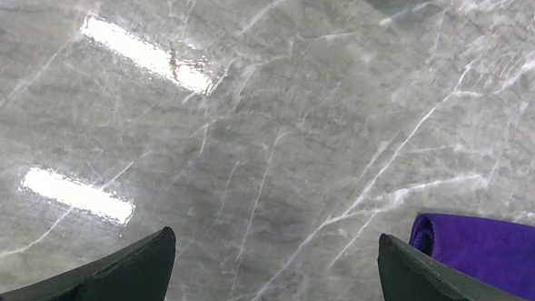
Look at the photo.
Question: Need depth of the purple towel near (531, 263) from the camera. [metres] Tell me briefly.
Answer: That's 0.326 m.

Question: Operator question: is the purple towel on the right of the gripper? Yes or no?
Answer: Yes

